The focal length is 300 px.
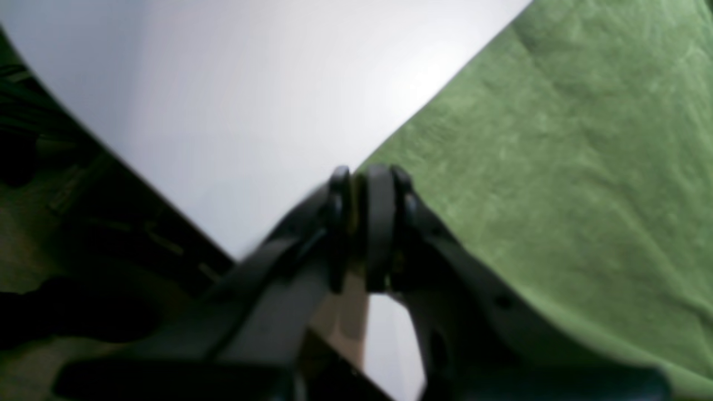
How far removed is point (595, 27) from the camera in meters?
0.144

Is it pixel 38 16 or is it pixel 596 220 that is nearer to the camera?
pixel 38 16

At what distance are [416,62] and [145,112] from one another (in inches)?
4.20

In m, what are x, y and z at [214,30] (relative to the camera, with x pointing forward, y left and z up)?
(0.112, 0.055, 0.065)

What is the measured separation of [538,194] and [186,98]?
0.493 ft

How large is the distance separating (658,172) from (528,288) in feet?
0.297

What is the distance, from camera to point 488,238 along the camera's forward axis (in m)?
0.131

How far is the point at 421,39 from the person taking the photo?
12.8 cm

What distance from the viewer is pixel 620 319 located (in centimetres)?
14.2

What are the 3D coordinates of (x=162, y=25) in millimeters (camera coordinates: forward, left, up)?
(109, 73, 65)

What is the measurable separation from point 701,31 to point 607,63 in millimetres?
67

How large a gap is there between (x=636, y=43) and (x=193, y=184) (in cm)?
21.5

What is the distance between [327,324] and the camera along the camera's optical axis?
11.9cm

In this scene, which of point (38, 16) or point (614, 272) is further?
point (614, 272)

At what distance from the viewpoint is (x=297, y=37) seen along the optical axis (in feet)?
0.385

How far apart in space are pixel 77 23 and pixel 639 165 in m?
0.243

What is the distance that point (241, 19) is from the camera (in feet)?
0.374

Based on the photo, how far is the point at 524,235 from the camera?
5.28 inches

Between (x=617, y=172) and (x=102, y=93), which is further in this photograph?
(x=617, y=172)

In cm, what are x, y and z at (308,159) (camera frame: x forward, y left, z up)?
(11.8, 2.1, 1.7)

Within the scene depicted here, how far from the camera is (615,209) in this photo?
0.142 meters
